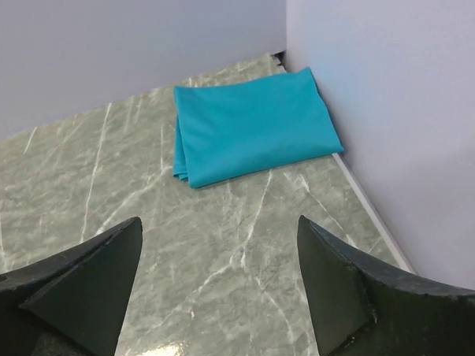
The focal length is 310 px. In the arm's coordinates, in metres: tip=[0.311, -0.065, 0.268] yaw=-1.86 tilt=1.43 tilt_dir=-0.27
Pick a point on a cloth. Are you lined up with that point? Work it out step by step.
Cloth: pixel (265, 122)
Going straight down, the gripper lands at: (259, 316)
Error right in the picture ≈ 0.025 m
Error up in the picture ≈ 0.277 m
Picture right, in the arm's axes = (cos(yaw), sin(yaw)) = (cos(-1.86), sin(-1.86)) = (-0.285, -0.958)
Picture up, in the arm's axes = (-sin(yaw), cos(yaw)) = (0.958, -0.285)
Move = error right * picture right + error up * picture up = 0.025 * (-0.285, -0.958) + 0.277 * (0.958, -0.285) = (0.258, -0.103) m
Target = tip + move = (0.311, -0.065) + (0.258, -0.103) = (0.569, -0.168) m
Distance to move = sqrt(0.258^2 + (-0.103)^2) = 0.278 m
Lined up (within 0.02 m)? 0.278 >= 0.02, so no
